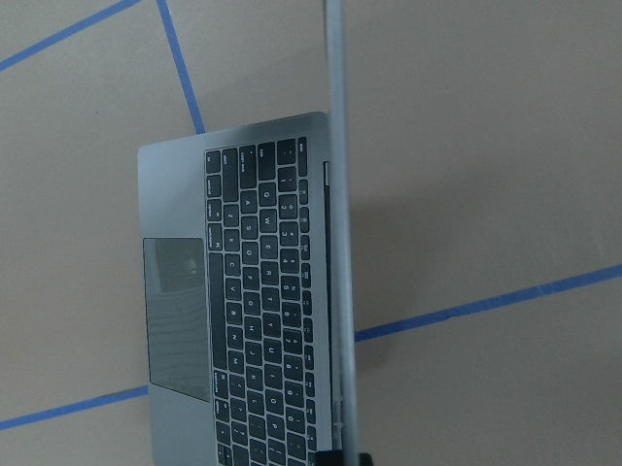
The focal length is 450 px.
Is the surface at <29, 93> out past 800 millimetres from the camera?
No
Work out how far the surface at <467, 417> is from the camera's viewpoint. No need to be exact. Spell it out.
Four hundred fifteen millimetres
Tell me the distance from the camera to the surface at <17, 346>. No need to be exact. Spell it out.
Five hundred eighteen millimetres
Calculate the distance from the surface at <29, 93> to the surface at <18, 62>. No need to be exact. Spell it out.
Forty millimetres
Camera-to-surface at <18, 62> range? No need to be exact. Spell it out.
Five hundred nine millimetres
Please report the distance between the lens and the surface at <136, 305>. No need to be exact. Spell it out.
Four hundred eighty millimetres
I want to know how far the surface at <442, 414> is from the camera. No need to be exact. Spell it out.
Four hundred twenty millimetres
